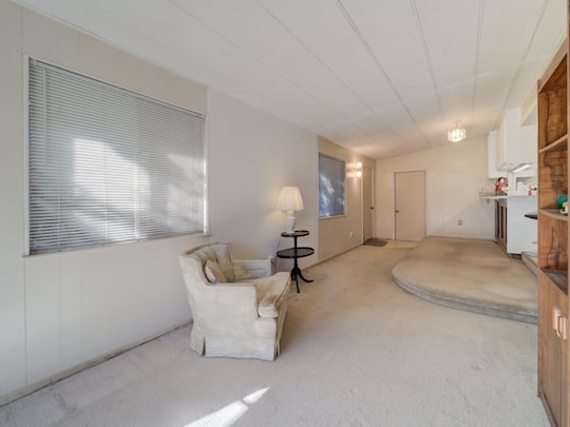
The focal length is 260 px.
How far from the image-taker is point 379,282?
3803 mm

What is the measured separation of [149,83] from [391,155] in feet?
20.8

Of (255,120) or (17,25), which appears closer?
(17,25)

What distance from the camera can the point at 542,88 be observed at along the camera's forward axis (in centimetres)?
145

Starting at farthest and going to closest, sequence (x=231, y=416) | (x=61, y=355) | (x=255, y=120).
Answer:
(x=255, y=120)
(x=61, y=355)
(x=231, y=416)

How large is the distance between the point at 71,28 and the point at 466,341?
3.90m

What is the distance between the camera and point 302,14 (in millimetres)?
1805

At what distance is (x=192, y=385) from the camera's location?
5.87 feet

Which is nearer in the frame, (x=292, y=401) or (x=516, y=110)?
(x=292, y=401)

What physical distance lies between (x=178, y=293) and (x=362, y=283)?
2475 millimetres

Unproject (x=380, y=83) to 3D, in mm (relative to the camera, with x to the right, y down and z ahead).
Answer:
(1098, -1477, 2928)

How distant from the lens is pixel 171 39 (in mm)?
2041

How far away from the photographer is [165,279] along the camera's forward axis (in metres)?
2.54

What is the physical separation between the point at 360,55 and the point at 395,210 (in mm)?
5784

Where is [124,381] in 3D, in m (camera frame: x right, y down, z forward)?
(-1.10, 1.16, 1.87)

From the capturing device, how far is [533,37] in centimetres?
225

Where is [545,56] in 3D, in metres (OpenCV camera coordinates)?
(2.76, -1.67, 2.63)

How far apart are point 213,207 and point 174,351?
142 centimetres

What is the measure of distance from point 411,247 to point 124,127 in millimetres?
6270

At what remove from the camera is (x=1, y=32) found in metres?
1.68

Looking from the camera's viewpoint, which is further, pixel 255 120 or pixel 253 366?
pixel 255 120

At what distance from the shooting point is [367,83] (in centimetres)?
291

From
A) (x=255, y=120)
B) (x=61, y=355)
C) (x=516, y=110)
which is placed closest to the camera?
(x=61, y=355)
